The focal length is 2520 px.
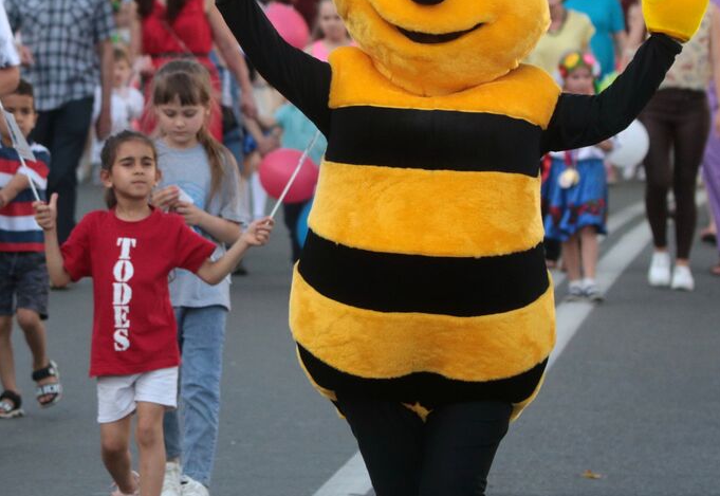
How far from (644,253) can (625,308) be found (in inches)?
117

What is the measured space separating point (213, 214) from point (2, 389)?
3.02 metres

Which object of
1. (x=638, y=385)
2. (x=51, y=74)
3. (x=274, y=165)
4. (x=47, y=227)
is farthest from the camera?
(x=51, y=74)

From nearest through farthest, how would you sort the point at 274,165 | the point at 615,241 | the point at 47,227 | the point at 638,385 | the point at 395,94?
the point at 395,94, the point at 47,227, the point at 274,165, the point at 638,385, the point at 615,241

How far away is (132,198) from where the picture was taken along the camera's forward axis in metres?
7.36

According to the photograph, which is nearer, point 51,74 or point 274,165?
point 274,165

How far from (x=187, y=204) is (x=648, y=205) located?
7.34 m

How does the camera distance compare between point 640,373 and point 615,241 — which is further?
point 615,241

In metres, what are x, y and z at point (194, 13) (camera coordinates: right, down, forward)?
(-0.92, -1.30, 13.96)

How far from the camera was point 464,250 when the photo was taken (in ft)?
18.3

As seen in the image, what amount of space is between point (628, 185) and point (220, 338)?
15.0 metres

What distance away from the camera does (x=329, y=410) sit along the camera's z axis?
9954mm

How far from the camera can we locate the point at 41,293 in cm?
1032

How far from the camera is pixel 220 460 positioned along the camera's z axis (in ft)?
28.9

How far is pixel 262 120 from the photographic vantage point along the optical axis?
16.4 m

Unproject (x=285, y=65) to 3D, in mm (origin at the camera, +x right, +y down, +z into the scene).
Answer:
(-168, -414, 5700)

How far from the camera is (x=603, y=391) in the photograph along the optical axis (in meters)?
10.5

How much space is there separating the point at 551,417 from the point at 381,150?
436 centimetres

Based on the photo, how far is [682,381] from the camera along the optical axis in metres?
10.8

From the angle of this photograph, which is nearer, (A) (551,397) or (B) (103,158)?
(B) (103,158)

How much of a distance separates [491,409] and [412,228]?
1.49 ft

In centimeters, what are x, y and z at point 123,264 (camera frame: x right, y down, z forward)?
(-69, 5, 727)

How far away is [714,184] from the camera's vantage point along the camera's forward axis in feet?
49.4
